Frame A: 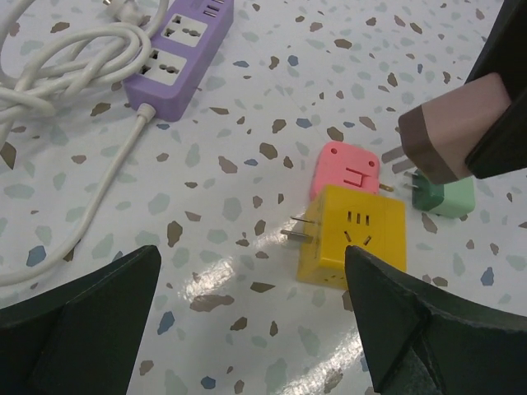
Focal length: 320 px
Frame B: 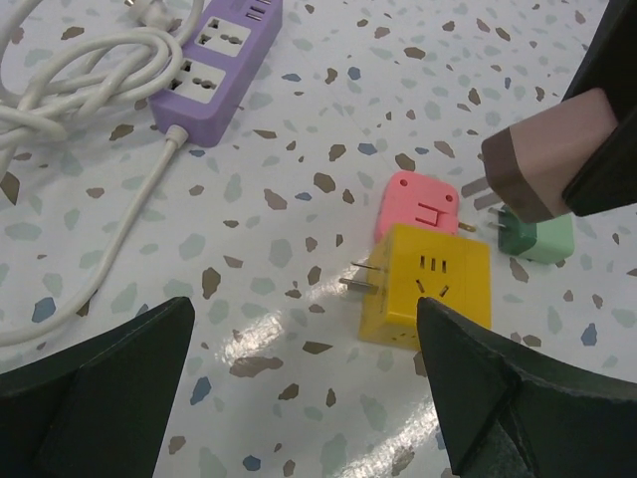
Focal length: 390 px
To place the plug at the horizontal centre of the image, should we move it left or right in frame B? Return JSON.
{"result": "left"}
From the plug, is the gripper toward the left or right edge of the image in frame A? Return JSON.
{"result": "left"}
